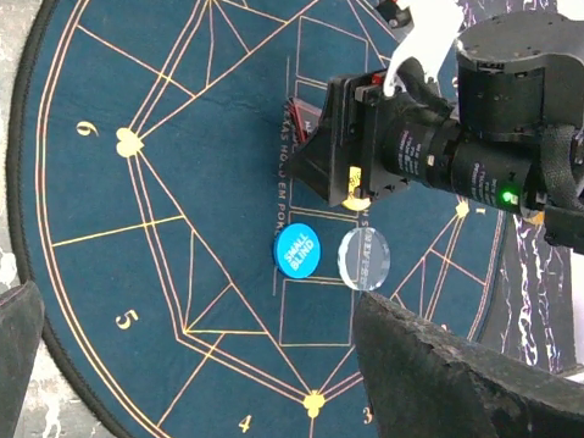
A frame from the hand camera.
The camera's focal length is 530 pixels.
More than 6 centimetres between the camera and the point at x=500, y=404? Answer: yes
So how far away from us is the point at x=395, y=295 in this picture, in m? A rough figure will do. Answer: 0.58 metres
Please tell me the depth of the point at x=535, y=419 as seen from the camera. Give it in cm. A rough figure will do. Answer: 7 centimetres
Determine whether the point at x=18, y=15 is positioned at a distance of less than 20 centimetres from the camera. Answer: no
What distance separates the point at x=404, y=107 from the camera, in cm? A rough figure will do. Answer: 40 centimetres
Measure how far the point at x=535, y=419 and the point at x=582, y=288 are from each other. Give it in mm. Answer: 847 millimetres
